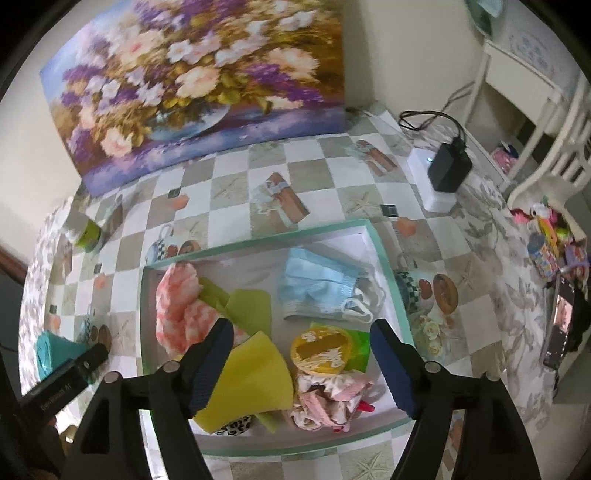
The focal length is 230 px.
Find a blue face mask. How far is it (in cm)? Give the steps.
Pixel: (317, 285)
Endpoints: (325, 317), (329, 258)
Apparent span = sqrt((329 - 325)**2 + (317 - 258)**2) = 59 px
Real span ~ 6.4 cm
Depth = focal length * real span / apparent span = 230 * 6.4 / 59 = 24.9 cm
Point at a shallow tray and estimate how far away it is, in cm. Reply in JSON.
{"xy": [253, 264], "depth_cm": 27.1}
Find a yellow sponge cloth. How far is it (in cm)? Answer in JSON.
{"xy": [253, 384], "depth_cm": 16.8}
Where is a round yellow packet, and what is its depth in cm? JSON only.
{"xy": [323, 349], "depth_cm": 18.3}
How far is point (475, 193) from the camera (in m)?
0.314
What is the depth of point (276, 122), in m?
0.349
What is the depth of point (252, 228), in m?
0.299
